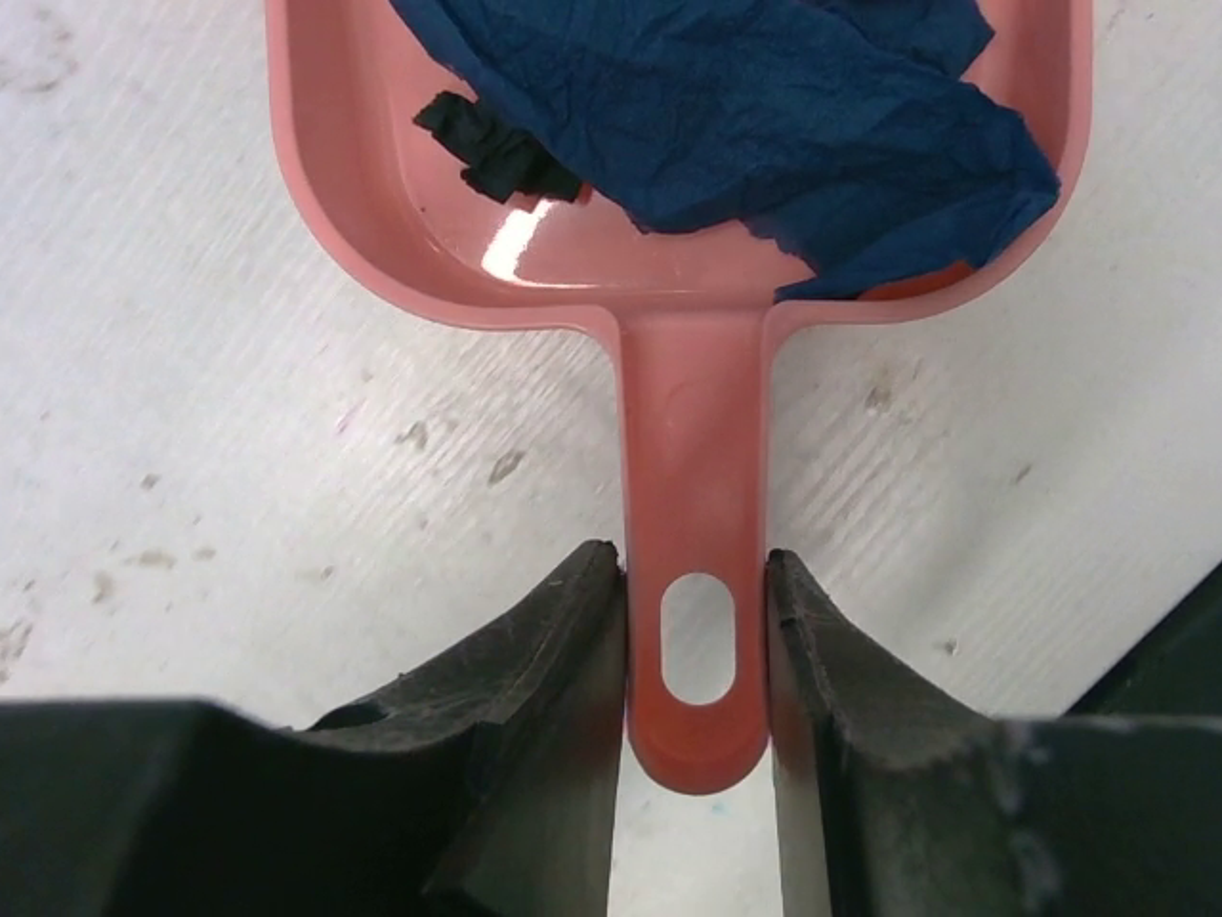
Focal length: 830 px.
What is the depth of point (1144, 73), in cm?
19.4
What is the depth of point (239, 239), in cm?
20.1
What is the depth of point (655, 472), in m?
0.133
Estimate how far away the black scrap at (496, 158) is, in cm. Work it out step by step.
Actual size ≈ 2.8 cm
Endpoints: (433, 102), (542, 198)
Apparent size = √((542 − 433)² + (198 − 102)²) = 145 px
Distance = focal length × actual size ÷ apparent size = 830 × 2.8 ÷ 145 = 16.0 cm
